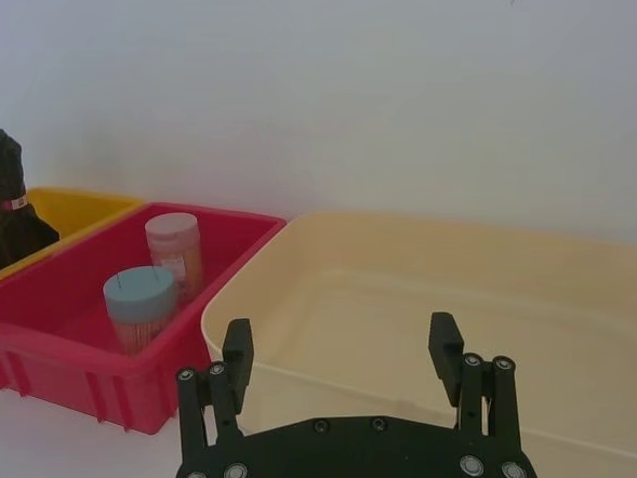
Query: Which is more close to camera, point (x=133, y=426) or point (x=424, y=268)? Reply in plain English.
Result: Point (x=133, y=426) is in front.
Query: Next, the distance between point (x=592, y=35) and point (x=343, y=72). Give it in centimetres. Reply in plain English.
Result: Estimated: 21.0 cm.
Query: Estimate the distance between the camera and point (x=116, y=144). Give it in centimetres. Reply in plain English.
Result: The depth is 52.7 cm.
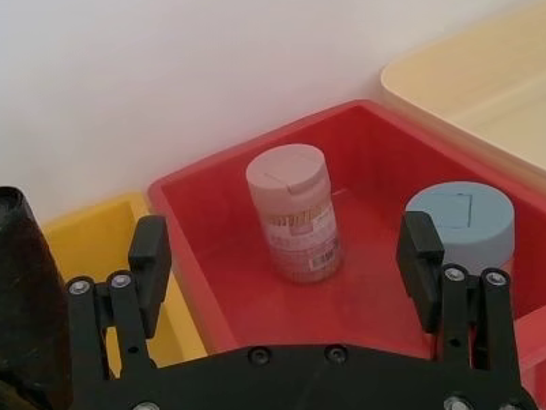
Query: Which is more close to camera, point (x=504, y=124) or point (x=191, y=130)? Reply in plain English.
Result: Point (x=191, y=130) is in front.
Query: Next, the distance between point (x=76, y=300) and point (x=331, y=6). Give it in centimetres. Reply in plain English.
Result: Estimated: 34.6 cm.
Query: Estimate the distance between the camera and point (x=331, y=6). Give it in centimetres. Reply in plain English.
Result: The depth is 42.0 cm.
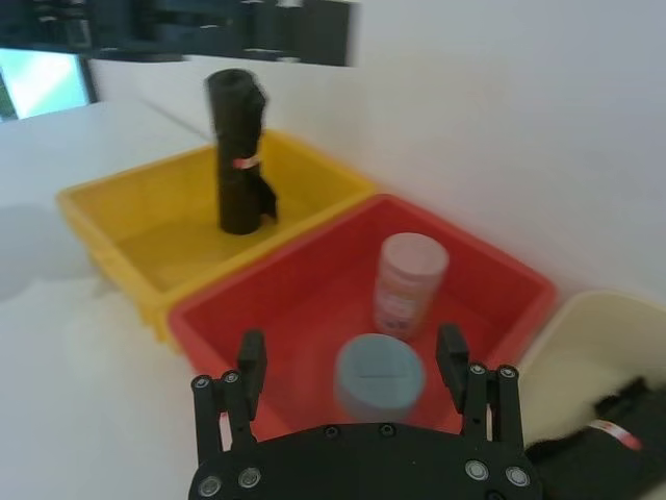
Query: Which is more close to camera, point (x=173, y=314) or point (x=628, y=243)? Reply in plain English.
Result: Point (x=173, y=314) is in front.
Query: Next, the distance between point (x=127, y=204) and point (x=173, y=314). Give it in centimetres. Reply in plain English.
Result: Estimated: 17.9 cm.
Query: Estimate the distance between the camera and point (x=222, y=371). Give it in centimetres. Reply in plain English.
Result: The depth is 23.8 cm.
